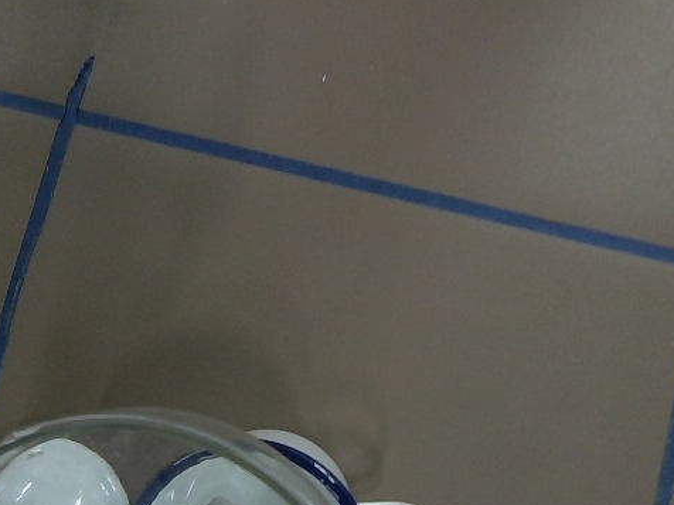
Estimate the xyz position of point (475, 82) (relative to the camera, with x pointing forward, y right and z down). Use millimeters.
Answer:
(411, 84, -104)

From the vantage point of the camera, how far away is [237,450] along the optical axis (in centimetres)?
23.2

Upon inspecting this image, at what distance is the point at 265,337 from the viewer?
1.273 ft

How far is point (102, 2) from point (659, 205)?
14.38 inches

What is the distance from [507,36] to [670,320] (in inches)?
7.77

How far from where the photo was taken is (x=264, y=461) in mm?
229

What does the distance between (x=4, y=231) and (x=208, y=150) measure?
0.13 metres

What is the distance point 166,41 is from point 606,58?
272 mm

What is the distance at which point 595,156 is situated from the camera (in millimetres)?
403

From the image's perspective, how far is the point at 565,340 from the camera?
386 millimetres

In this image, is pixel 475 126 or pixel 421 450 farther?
pixel 475 126

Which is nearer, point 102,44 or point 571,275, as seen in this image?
point 571,275

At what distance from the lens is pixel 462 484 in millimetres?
374

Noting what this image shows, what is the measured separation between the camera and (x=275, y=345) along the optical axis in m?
0.39

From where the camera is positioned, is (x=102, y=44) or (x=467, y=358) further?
(x=102, y=44)

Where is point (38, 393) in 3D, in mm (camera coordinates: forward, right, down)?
(383, -177, 84)

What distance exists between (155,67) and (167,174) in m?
0.07

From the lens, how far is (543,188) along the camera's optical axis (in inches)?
15.75

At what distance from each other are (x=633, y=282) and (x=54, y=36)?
1.267 feet

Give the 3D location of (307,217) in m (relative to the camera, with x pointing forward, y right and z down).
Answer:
(0.399, -0.018, -0.021)

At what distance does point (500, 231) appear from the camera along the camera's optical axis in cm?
39.6
